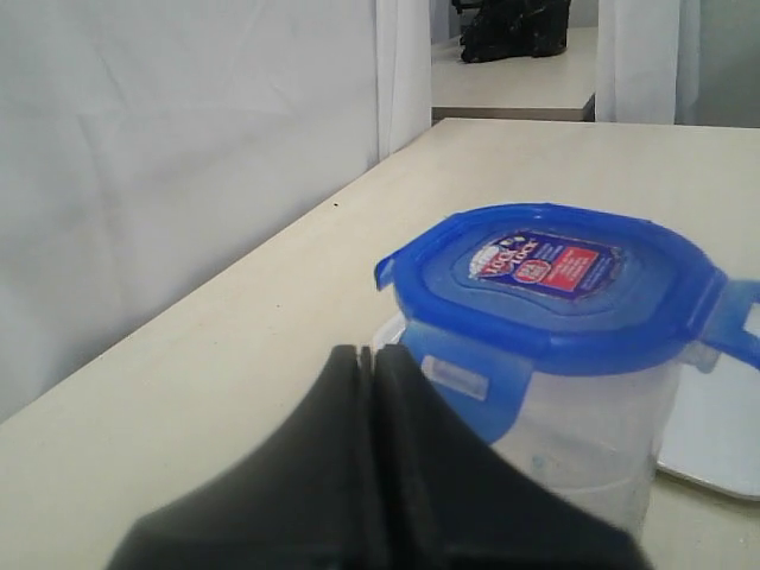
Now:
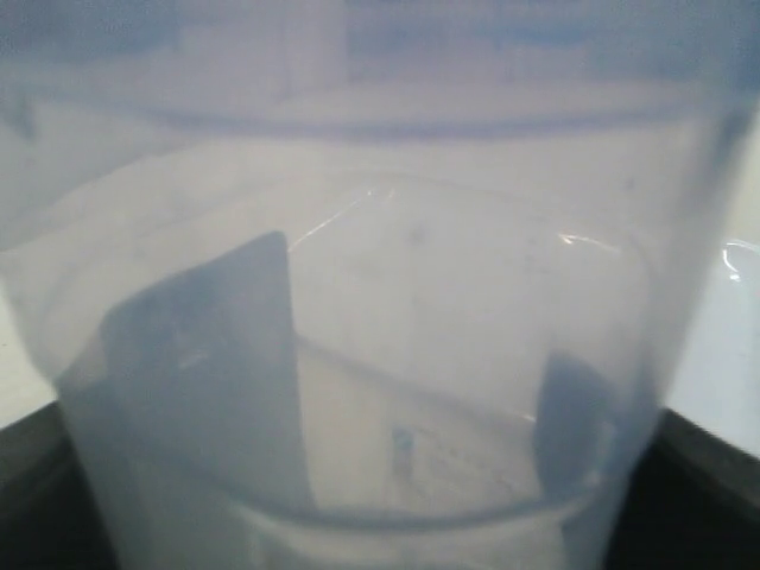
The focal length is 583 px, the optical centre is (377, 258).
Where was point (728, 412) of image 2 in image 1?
[753, 447]
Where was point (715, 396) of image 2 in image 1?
[745, 435]
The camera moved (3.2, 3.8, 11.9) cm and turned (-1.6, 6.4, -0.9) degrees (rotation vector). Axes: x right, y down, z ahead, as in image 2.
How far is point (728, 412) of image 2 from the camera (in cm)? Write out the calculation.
Same point in image 1: (753, 447)
Lens distortion: small
With the camera's turn undone = (753, 447) rotated by (1.6, -6.4, 0.9) degrees = (661, 423)
Disparity in x = 661 - 728 = -67 px
Pixels from centre = 661 - 377 = 284 px
Depth = (focal length × move right - pixels from centre × move ahead) / disparity = (583 × 3.2 - 284 × 11.9) / (-67) = (1865.6 - 3379.6) / (-67) = -1514 / (-67) = 22.6 cm
